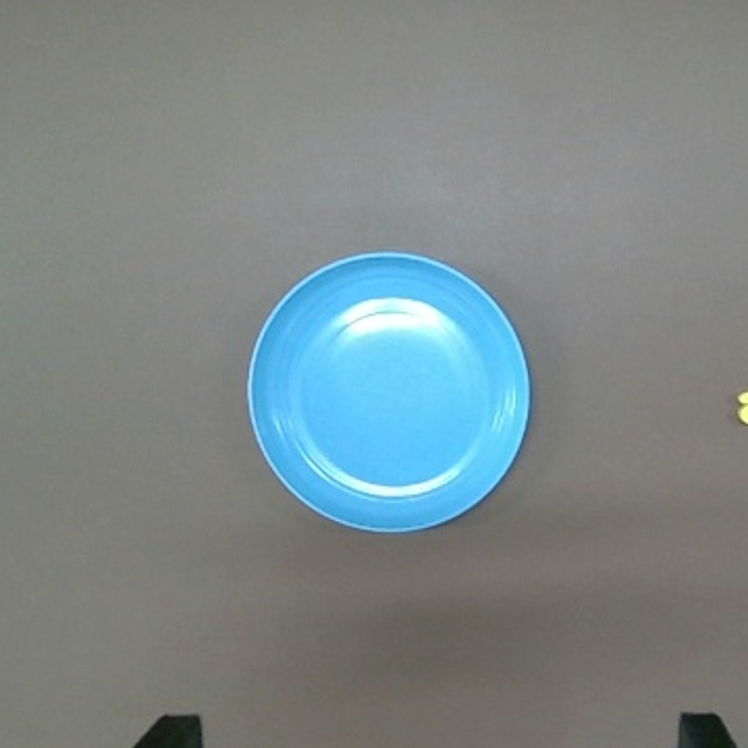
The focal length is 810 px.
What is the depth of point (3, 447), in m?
0.592
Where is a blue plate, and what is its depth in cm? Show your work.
Location: (389, 381)
Endpoints: (326, 267), (452, 518)
Apparent size = sqrt((452 - 326)**2 + (518 - 267)**2) = 281 px
Actual size ~ 19.8 cm
Distance from the camera = focal length * actual size / apparent size = 810 * 19.8 / 281 = 57.1 cm
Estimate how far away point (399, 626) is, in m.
0.613
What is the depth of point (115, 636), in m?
0.611
